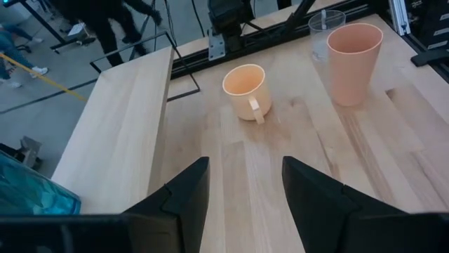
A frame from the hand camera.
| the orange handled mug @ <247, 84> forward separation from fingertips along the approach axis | 15 inches. |
